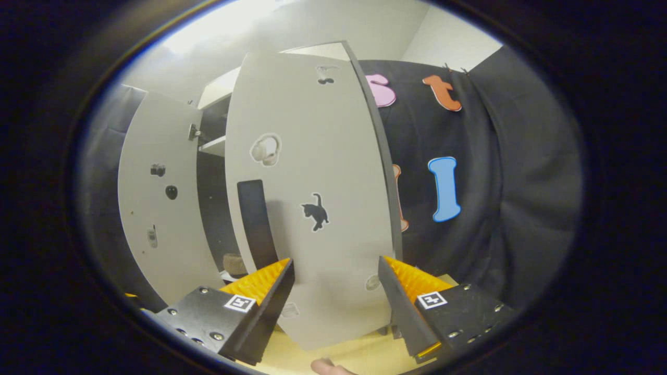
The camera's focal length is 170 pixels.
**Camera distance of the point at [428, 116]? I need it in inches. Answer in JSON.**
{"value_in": 24.1}

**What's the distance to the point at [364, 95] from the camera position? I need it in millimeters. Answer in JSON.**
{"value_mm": 282}

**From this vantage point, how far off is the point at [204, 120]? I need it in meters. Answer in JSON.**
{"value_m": 0.372}

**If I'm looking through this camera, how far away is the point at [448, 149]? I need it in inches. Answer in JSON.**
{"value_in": 24.1}

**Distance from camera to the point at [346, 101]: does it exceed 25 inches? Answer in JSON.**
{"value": false}

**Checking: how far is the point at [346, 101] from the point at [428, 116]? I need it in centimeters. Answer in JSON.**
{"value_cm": 57.9}

